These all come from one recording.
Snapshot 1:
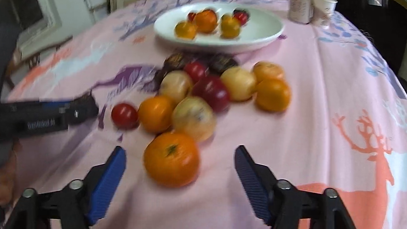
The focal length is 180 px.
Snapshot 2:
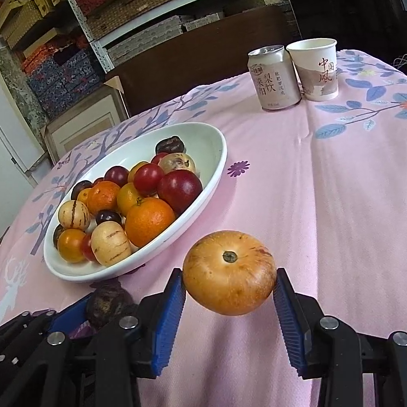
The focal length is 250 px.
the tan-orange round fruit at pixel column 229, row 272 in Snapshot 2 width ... 4.4 cm
